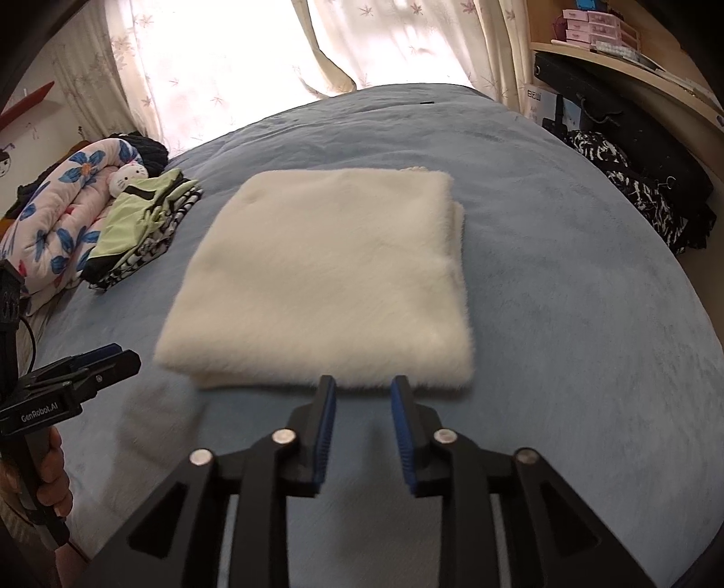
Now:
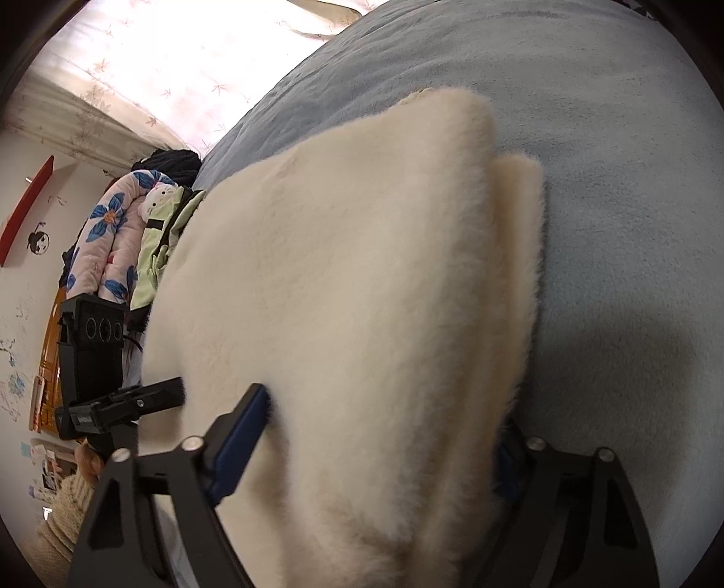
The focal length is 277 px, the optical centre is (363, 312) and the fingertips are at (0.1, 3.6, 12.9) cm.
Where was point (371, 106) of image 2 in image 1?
[375, 165]
